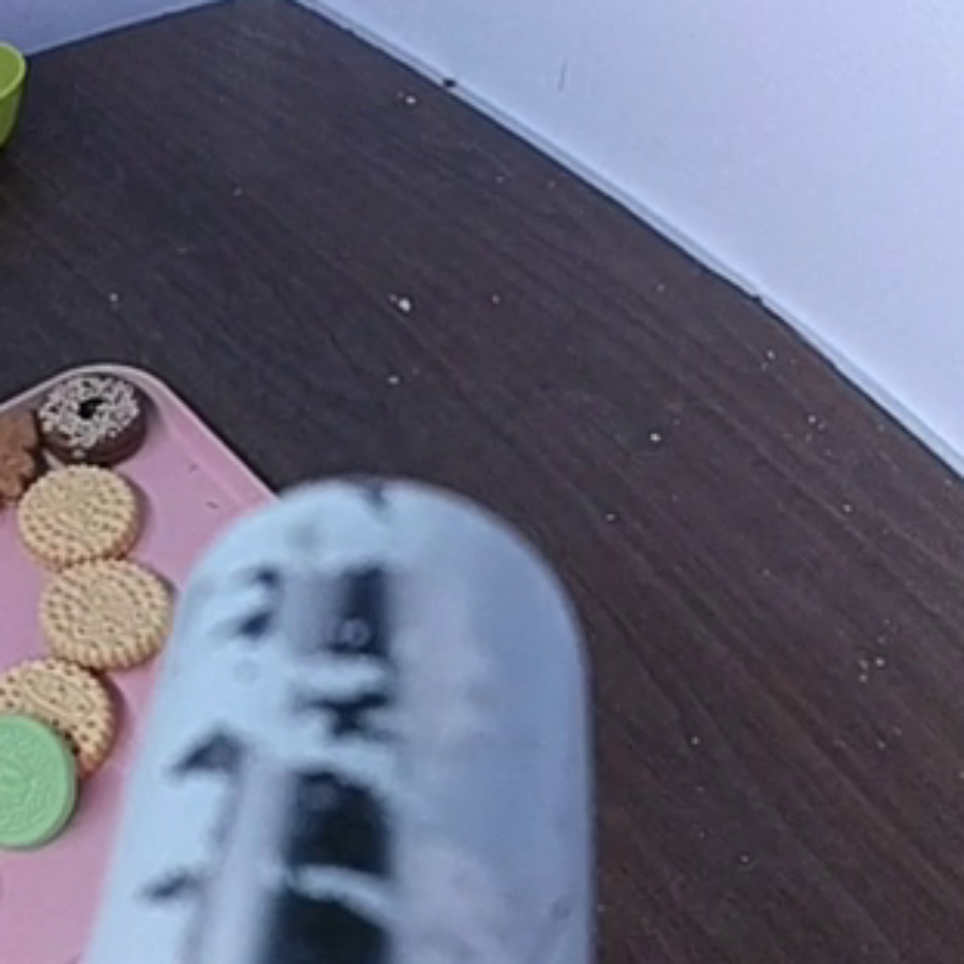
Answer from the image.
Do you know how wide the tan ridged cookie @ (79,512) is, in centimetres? roughly 4.7 cm
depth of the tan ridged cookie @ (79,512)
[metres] It's roughly 0.398 m from the lens.
